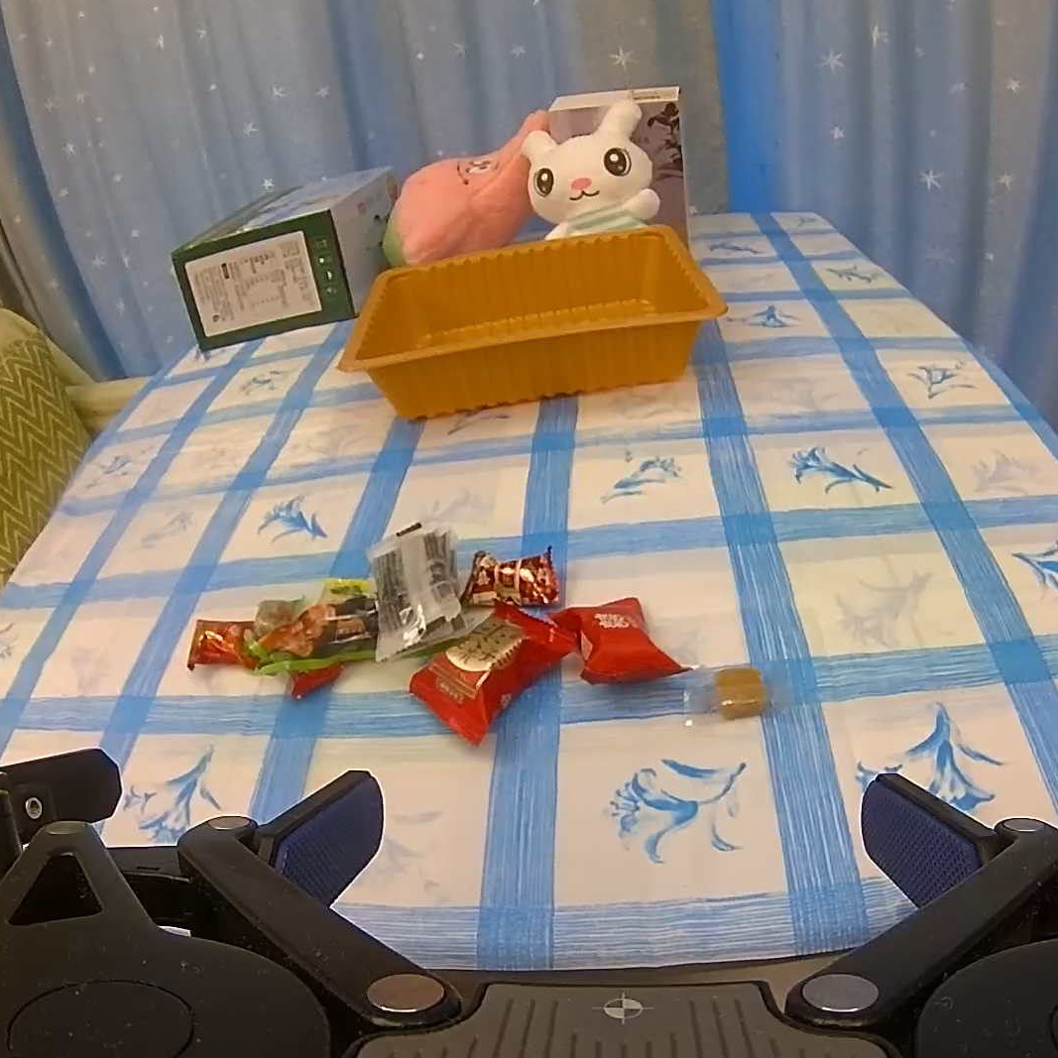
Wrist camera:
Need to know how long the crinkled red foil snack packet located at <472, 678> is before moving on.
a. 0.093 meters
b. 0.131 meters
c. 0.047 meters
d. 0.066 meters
d
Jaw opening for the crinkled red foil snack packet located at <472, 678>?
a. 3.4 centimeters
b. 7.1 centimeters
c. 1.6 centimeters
a
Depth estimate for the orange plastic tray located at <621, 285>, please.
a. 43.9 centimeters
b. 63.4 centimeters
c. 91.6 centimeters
b
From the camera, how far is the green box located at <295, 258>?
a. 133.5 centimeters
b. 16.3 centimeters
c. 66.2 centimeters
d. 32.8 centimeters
c
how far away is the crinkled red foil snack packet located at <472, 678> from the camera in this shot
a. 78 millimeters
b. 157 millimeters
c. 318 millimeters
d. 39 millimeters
c
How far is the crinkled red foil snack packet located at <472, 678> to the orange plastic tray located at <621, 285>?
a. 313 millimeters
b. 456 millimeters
b
